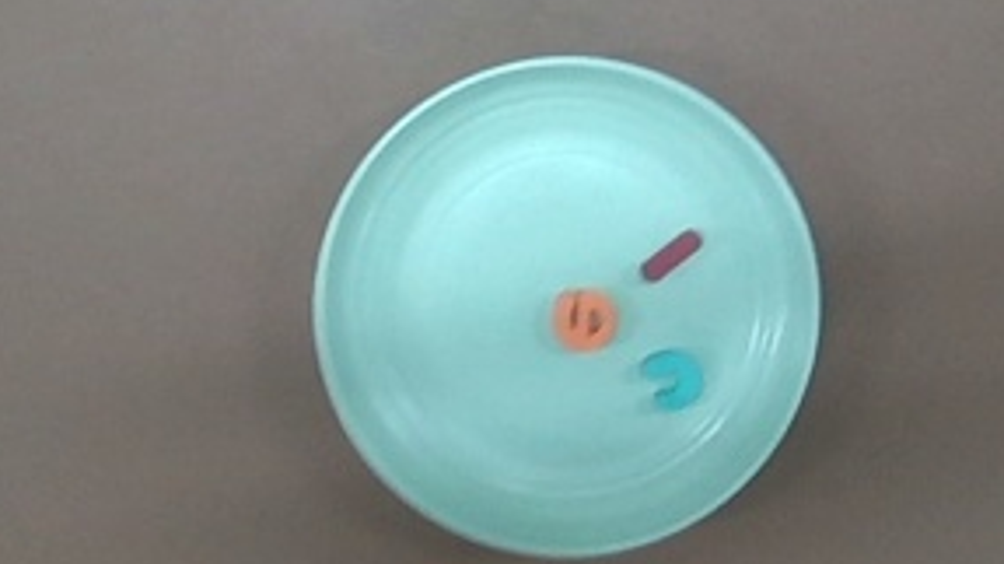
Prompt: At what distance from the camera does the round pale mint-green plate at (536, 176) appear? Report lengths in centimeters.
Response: 54.7 cm

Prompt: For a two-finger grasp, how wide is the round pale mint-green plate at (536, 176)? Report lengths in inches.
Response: 7.8 in

